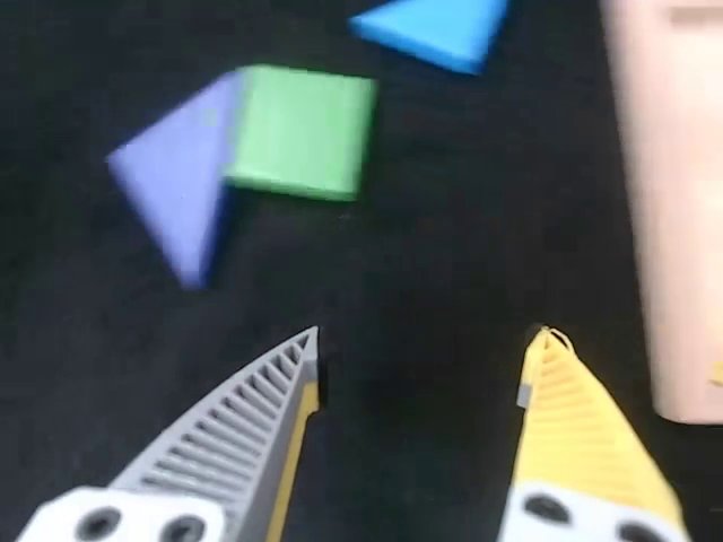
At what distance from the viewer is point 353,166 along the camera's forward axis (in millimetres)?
151

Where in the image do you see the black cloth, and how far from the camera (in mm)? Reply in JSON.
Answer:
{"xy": [452, 226], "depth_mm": 155}

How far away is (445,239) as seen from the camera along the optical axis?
6.10 inches

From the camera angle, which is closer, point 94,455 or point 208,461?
point 208,461

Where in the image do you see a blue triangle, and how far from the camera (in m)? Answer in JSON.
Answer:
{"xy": [435, 25], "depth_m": 0.155}

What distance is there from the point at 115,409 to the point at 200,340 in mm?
33

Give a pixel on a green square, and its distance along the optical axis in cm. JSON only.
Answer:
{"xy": [299, 130], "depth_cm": 15.2}

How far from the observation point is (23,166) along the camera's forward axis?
0.541 feet

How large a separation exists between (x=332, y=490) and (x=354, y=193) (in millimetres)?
88

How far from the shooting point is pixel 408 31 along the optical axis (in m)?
0.16

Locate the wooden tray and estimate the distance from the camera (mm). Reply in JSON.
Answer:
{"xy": [672, 203], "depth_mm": 148}

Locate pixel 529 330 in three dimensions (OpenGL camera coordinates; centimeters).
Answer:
(5.3, -1.9, -15.1)

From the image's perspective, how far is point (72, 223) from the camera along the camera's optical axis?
6.39 inches

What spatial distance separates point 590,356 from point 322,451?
0.272ft

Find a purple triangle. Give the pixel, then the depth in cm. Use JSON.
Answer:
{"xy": [175, 186], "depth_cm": 15.7}

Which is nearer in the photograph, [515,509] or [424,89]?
[515,509]

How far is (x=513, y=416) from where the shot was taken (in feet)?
0.49

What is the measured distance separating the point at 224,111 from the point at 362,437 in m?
0.11

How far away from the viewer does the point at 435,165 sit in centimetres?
15.7

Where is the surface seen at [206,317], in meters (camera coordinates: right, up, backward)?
(-0.044, -0.016, -0.157)

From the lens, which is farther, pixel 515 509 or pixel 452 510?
pixel 452 510

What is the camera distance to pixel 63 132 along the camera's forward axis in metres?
0.17
